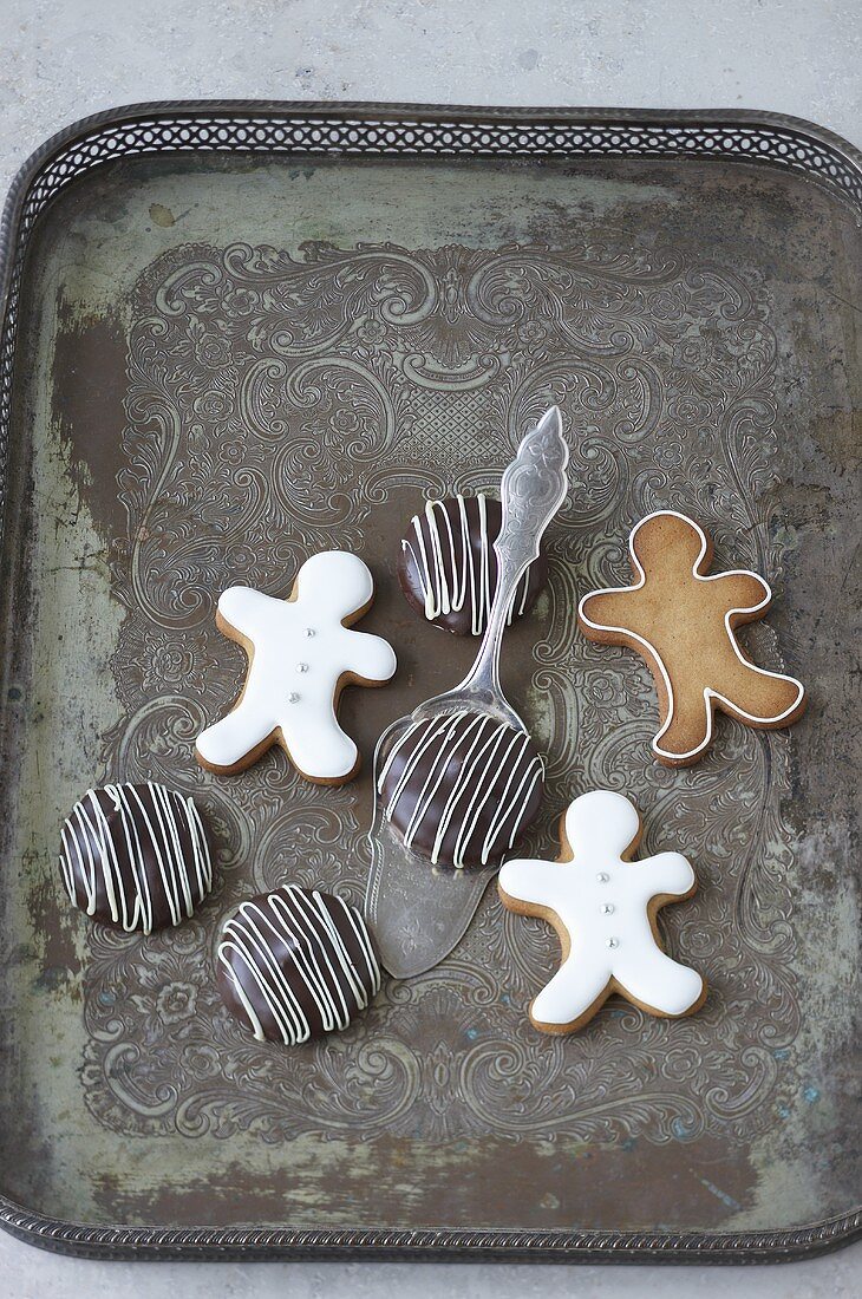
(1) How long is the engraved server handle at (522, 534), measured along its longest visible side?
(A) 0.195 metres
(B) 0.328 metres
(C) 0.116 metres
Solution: C
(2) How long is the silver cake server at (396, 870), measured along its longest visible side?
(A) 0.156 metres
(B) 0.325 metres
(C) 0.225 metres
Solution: C
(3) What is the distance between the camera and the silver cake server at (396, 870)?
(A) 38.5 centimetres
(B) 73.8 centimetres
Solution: B
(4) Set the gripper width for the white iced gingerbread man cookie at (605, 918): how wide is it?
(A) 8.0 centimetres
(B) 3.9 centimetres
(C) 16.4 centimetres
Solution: A
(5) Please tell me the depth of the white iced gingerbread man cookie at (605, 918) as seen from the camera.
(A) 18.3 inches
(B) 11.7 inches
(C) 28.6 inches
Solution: C
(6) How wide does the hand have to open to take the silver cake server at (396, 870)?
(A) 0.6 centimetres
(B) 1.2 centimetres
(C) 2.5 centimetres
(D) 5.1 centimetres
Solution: D
